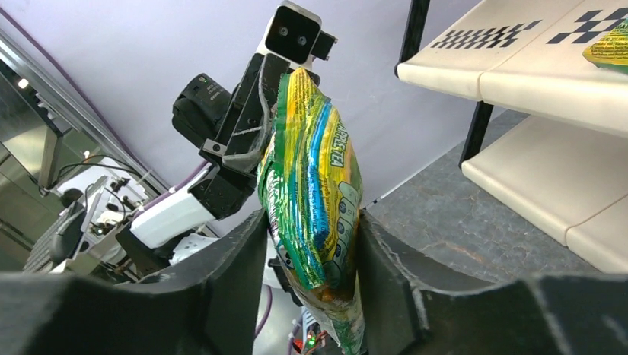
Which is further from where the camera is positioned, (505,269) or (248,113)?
(505,269)

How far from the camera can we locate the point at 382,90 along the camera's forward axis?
27.54 inches

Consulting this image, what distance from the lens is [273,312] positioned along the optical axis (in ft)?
2.108

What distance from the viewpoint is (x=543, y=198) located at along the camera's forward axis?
0.402 metres

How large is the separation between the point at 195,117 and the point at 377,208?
45.9 centimetres

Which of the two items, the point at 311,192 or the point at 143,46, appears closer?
the point at 311,192

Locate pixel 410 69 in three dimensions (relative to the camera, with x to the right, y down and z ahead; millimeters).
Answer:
(133, -148, 451)

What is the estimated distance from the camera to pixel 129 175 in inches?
27.90

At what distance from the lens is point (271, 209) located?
118mm

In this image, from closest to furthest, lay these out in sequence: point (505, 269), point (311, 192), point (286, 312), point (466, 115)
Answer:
point (311, 192)
point (505, 269)
point (286, 312)
point (466, 115)

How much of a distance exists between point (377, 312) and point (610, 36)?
19.3 centimetres

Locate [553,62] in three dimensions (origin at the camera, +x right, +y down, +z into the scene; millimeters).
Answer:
(165, -80, 226)

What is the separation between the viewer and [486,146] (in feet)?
1.941

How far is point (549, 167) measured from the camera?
431 mm

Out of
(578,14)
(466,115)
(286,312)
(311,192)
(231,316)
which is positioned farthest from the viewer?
(466,115)

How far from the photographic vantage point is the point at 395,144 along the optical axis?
2.451 ft

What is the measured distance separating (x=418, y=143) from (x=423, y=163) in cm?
5.4

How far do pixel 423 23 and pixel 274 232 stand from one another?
1.574 feet

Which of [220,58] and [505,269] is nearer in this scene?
[505,269]

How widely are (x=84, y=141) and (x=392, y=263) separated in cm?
77.5

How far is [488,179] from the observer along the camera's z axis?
1.623ft

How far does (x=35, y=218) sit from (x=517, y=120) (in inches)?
135.62

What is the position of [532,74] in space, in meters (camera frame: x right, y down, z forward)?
(0.154, -0.073, 0.231)
